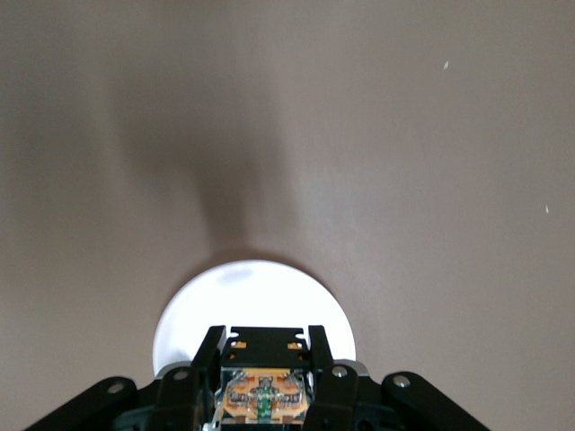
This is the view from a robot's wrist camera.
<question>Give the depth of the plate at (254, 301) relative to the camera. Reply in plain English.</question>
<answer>The camera is separated from the plate at (254, 301) by 322 millimetres.</answer>
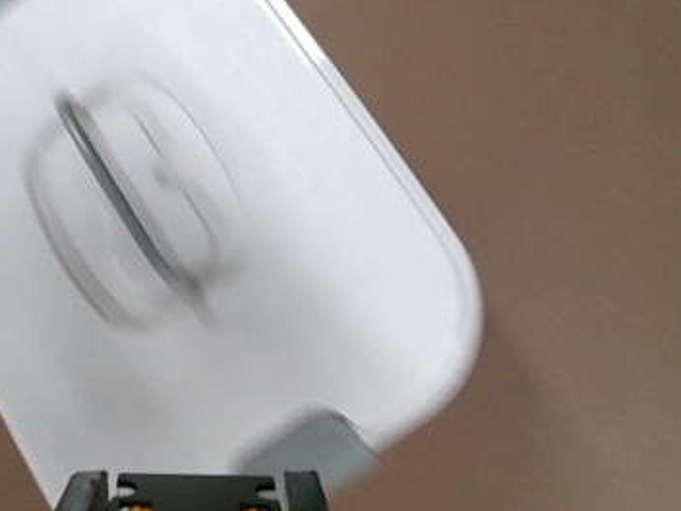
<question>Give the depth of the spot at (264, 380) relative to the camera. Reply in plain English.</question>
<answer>The camera is separated from the spot at (264, 380) by 352 millimetres.</answer>
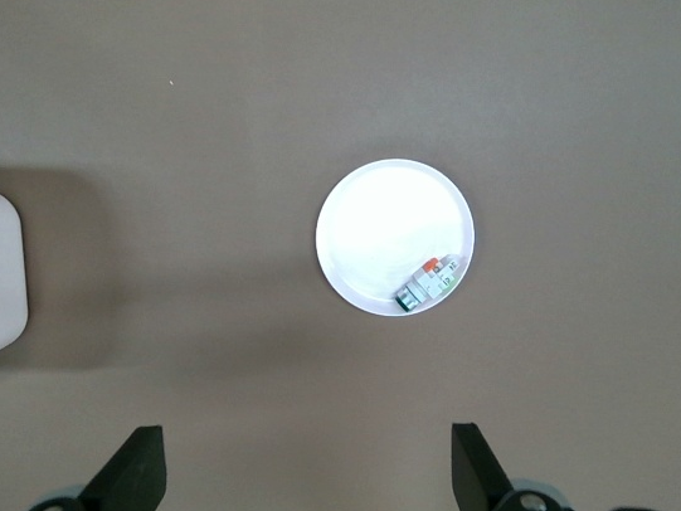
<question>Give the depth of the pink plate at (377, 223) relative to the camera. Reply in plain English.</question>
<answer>The camera is separated from the pink plate at (377, 223) by 579 millimetres.</answer>
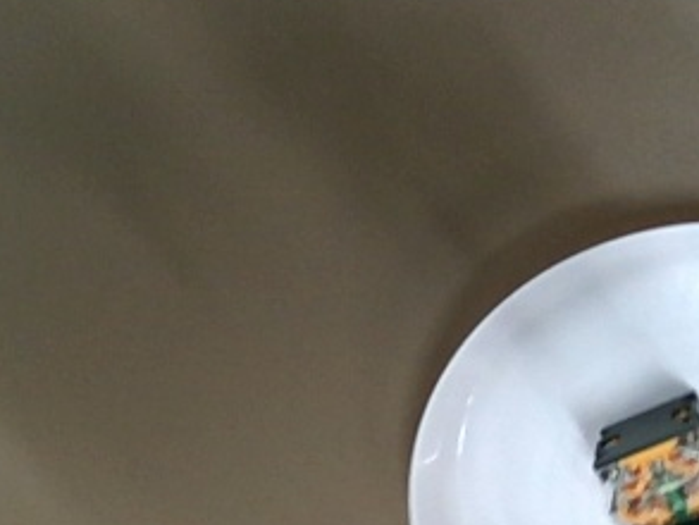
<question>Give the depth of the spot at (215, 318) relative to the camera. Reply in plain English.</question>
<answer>The camera is separated from the spot at (215, 318) by 311 millimetres.</answer>
